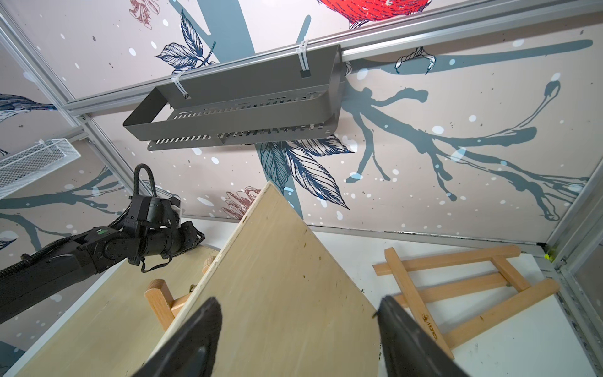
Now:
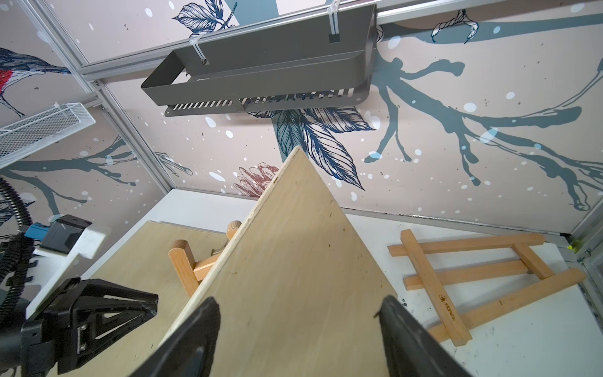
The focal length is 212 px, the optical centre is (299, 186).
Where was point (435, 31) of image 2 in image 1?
[398, 64]
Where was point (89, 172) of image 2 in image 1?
[74, 204]
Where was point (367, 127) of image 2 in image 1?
[346, 150]
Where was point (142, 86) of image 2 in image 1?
[124, 124]
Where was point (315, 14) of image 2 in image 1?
[286, 53]
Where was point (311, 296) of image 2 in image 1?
[284, 331]
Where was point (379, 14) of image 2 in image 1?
[344, 52]
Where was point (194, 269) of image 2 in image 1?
[172, 307]
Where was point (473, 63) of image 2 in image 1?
[436, 91]
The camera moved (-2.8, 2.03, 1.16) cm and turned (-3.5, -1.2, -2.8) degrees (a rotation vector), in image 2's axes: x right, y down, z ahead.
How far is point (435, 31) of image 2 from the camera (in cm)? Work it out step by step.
Match in image 1: (398, 64)
Lens distortion: small, but non-square pixels can throw off triangulation
Depth ≈ 32.9 cm
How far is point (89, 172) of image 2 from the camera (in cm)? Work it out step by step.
Match in image 1: (74, 204)
Lens distortion: small
Without the rotation = (74, 204) rotated by (3.5, 1.2, 2.8) degrees = (83, 180)
Shift in y = 180 - 172 = 8 px, too small to triangulate
Depth ≈ 65.8 cm
